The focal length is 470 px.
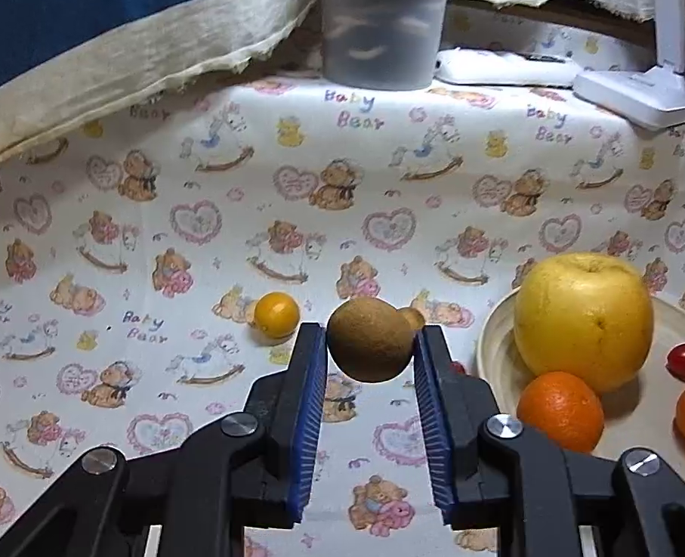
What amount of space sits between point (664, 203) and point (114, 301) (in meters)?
0.439

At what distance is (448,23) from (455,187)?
0.161m

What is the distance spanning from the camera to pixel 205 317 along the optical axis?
308 mm

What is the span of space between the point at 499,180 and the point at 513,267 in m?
0.075

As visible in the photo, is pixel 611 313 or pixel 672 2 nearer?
pixel 611 313

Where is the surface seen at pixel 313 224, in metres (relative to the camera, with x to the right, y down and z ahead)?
(-0.020, -0.036, 0.311)

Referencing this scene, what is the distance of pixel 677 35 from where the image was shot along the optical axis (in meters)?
0.270

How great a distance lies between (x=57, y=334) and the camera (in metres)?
0.278

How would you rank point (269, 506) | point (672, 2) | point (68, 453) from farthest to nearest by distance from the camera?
point (672, 2) → point (68, 453) → point (269, 506)

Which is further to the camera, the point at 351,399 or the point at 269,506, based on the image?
the point at 351,399

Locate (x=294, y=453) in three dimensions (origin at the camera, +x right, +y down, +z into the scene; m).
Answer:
(-0.009, 0.032, 0.080)

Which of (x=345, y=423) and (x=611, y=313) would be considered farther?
(x=345, y=423)

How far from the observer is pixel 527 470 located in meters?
0.070

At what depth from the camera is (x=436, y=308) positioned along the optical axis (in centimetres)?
32.7

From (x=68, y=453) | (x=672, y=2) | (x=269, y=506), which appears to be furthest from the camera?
(x=672, y=2)

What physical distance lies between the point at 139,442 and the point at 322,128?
209 millimetres

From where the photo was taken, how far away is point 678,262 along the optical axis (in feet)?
1.116

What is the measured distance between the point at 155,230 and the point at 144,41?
0.135 m

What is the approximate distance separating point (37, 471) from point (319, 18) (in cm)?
33.3

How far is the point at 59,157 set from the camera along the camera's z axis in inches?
10.57

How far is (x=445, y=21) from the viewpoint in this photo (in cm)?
34.3

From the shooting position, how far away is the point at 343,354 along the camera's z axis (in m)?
0.123

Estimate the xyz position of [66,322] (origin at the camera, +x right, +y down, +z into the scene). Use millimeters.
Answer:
(-197, 37, 289)
